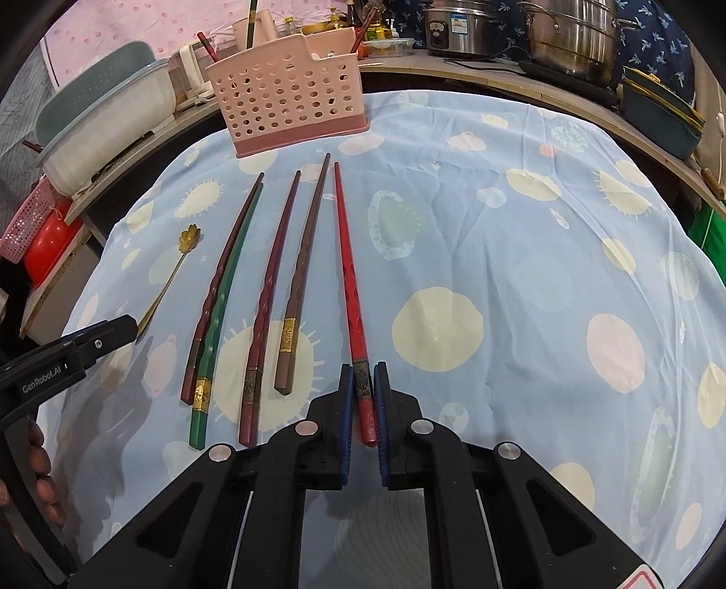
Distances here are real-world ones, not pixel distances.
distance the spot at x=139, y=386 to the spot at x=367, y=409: 15.8cm.
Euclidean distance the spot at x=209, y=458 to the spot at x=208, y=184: 32.1cm.
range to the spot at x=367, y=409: 11.5cm.
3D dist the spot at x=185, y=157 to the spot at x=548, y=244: 51.3cm.
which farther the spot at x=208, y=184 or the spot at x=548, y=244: The spot at x=208, y=184.
